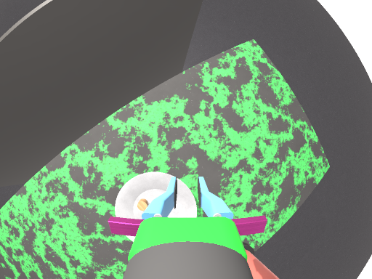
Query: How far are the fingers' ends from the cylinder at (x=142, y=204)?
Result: 216 millimeters
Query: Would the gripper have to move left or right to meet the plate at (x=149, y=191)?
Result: Left
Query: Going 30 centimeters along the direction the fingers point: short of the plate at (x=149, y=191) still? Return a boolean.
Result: False
